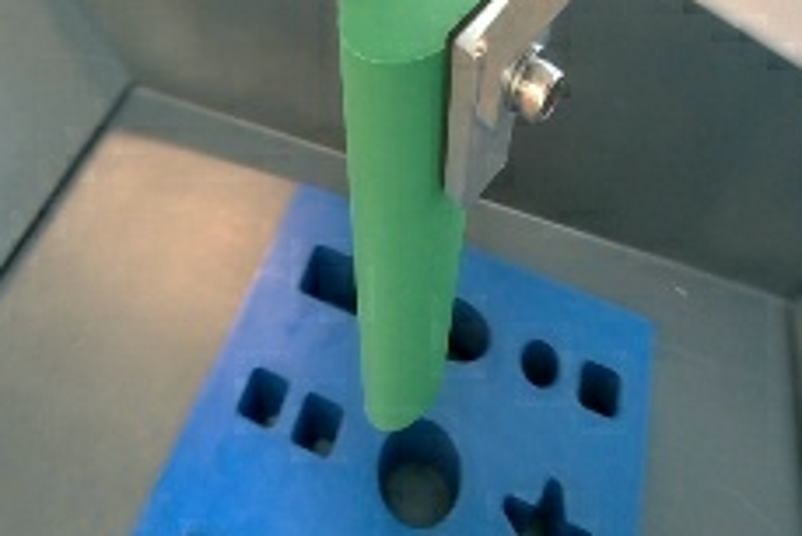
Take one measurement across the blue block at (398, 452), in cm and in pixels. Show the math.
True size ≈ 23.5 cm
Endpoints: (184, 436), (638, 470)
Size in the image = √((638 − 184)² + (470 − 436)²) = 455 px
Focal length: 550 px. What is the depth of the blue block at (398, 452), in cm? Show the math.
Depth = focal length × true size ÷ size in the image = 550 × 23.5 ÷ 455 = 28.4 cm
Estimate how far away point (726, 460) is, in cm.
33.2
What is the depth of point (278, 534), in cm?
26.3
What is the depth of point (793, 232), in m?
0.359
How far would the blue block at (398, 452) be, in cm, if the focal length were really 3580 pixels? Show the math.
Depth = focal length × true size ÷ size in the image = 3580 × 23.5 ÷ 455 = 184.9 cm
